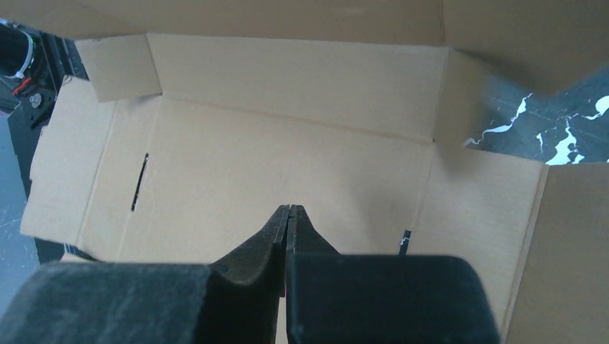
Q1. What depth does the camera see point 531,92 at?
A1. 185 mm

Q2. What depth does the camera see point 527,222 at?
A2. 174 mm

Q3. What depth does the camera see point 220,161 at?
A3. 261 mm

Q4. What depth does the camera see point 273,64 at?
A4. 244 mm

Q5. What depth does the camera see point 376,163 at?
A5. 217 mm

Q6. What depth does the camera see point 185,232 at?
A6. 264 mm

